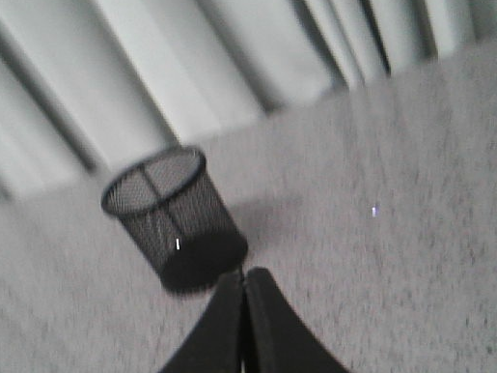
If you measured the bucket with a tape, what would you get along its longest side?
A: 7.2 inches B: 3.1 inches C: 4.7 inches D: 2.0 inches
C
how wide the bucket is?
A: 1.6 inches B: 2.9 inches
B
